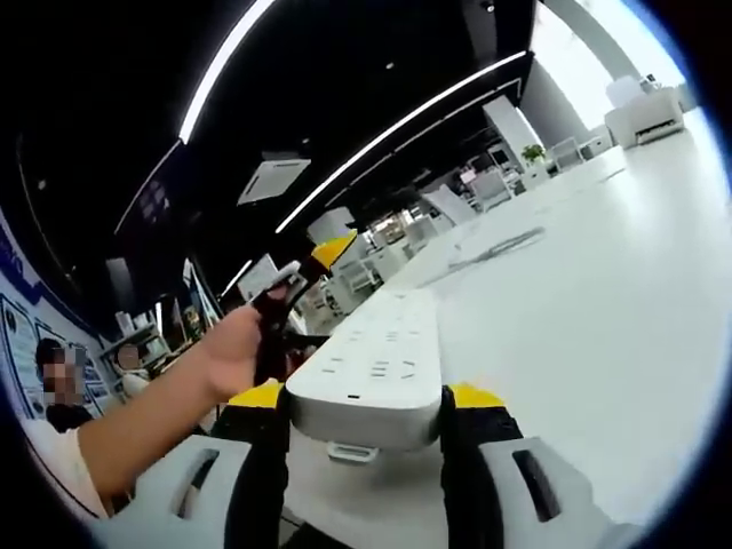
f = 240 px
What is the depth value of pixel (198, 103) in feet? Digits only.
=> 4
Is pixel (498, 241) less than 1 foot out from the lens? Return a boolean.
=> false
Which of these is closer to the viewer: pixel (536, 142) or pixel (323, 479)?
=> pixel (323, 479)
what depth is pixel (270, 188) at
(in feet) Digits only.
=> 11
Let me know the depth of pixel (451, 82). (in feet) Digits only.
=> 10
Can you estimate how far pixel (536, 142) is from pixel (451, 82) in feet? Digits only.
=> 9
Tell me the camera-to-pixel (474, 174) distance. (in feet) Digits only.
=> 18
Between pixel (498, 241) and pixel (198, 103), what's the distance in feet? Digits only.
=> 7
